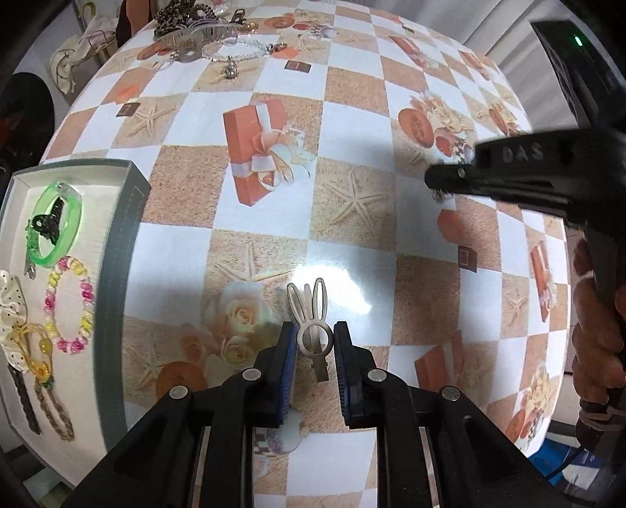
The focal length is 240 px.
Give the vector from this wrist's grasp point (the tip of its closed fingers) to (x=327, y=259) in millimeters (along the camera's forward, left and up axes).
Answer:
(27, -8, 40)

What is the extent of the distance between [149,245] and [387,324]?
0.173m

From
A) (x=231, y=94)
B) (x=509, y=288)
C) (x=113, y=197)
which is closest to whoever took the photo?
(x=113, y=197)

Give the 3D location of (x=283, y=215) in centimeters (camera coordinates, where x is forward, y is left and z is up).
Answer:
(15.6, 2.1, 3.4)

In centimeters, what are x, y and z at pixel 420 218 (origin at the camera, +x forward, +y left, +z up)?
(17.6, -8.3, 3.8)

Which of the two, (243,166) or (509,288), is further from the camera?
(509,288)

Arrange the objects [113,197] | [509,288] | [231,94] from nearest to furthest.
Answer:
1. [113,197]
2. [231,94]
3. [509,288]

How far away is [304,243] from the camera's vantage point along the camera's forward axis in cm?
15.6

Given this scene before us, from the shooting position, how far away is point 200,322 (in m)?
0.136

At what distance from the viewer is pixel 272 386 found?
0.076m

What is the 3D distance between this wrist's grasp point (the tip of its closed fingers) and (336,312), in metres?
0.026

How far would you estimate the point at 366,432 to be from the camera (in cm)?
14.3

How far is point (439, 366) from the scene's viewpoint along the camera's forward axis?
161 millimetres

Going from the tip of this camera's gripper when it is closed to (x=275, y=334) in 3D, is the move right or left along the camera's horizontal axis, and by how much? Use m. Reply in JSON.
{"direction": "left", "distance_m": 0.025}

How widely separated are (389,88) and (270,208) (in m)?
0.194

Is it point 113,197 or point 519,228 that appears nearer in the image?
point 113,197

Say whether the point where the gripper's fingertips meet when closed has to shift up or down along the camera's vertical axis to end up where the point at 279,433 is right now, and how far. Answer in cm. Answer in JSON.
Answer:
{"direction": "down", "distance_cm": 7.8}

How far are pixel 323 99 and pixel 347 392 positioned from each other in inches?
8.63

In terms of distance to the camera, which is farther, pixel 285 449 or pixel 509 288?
pixel 509 288

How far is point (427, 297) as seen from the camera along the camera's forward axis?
0.166 m

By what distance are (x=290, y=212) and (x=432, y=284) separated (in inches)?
4.64

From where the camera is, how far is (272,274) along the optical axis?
0.490 ft

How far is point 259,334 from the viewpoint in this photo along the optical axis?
142mm

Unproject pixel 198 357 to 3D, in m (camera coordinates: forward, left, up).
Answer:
(0.133, 0.074, -0.057)

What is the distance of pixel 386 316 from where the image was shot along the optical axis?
159 millimetres

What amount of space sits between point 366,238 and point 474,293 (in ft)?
0.368

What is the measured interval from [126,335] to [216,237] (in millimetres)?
97
